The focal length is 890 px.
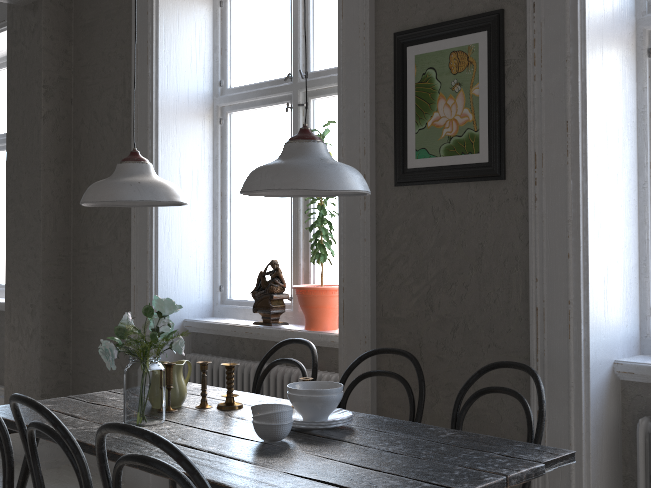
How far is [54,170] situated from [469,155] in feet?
9.67

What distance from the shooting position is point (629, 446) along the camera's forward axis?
121 inches

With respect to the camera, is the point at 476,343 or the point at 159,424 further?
the point at 476,343

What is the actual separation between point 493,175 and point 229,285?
2.18 meters

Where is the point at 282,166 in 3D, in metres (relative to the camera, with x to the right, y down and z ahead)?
(-0.12, -0.21, 2.42)

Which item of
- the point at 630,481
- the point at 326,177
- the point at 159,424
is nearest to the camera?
the point at 326,177

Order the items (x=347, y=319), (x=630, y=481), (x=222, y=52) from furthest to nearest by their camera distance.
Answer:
(x=222, y=52), (x=347, y=319), (x=630, y=481)

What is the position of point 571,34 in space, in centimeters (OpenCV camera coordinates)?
(83, -71, 295)

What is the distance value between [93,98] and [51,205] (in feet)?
2.24

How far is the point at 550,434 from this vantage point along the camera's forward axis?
3.01 m

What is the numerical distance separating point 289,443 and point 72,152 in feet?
10.8

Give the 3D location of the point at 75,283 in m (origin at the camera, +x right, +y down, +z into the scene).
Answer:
(-1.50, 0.24, 5.34)

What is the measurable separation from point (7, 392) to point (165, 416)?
2.89 meters

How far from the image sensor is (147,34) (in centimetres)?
474

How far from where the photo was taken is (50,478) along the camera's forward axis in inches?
199

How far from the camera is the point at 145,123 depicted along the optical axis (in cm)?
476

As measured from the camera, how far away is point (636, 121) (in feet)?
10.5

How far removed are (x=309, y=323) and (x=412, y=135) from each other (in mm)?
1142

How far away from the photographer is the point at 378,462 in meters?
2.38

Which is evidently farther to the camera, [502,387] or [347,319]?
[347,319]

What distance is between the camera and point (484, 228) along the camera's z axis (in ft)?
10.6

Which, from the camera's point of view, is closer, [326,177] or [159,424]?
[326,177]

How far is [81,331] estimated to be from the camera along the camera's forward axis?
17.4ft
